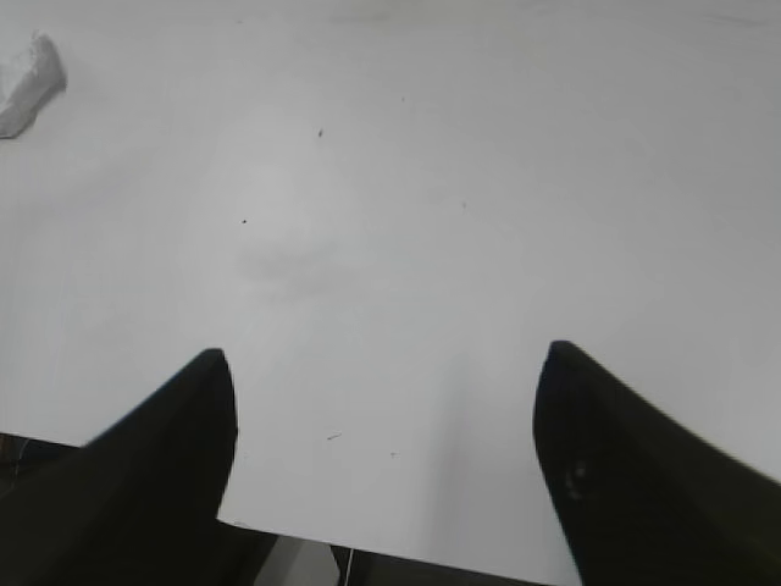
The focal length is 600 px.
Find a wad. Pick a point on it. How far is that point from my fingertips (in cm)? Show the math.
Where the fingertips would meet: at (387, 396), depth ≈ 12.1 cm
Wad: at (27, 83), depth ≈ 32.5 cm
Ahead = object depth − fingertip depth = 32.5 − 12.1 = 20.4 cm
Right of the fingertips ≈ -19.6 cm
Down from the fingertips ≈ -12.6 cm
Distance = √(ahead² + right² + down²) = √(20.4² + (-19.6)² + (-12.6)²) = 31.0 cm
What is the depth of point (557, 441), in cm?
10.9
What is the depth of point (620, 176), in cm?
33.2
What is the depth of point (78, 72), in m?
0.34
